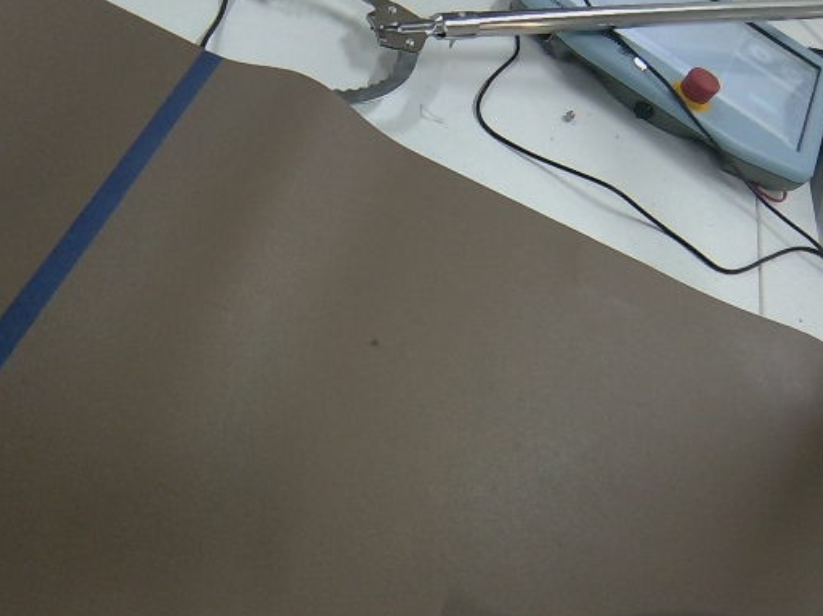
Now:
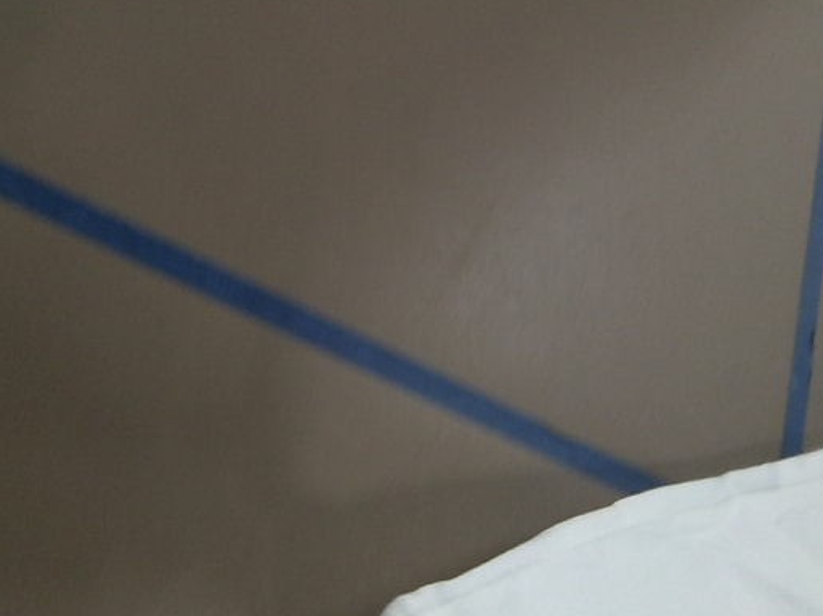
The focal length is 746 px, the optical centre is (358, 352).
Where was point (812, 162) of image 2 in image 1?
out of view
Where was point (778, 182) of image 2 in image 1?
out of view
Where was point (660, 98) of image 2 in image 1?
out of view
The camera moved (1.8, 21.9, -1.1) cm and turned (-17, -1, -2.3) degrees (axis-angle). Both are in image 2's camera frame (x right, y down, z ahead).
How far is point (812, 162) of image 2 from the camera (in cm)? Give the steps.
In image 1: out of view, so can't triangulate
Depth ≈ 30.6 cm
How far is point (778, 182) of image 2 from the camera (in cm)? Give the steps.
In image 1: out of view, so can't triangulate
Depth ≈ 29.7 cm
